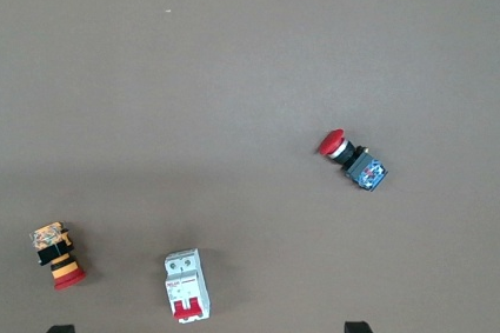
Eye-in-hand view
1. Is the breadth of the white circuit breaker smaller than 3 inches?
yes
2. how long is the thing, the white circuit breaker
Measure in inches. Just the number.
3.1
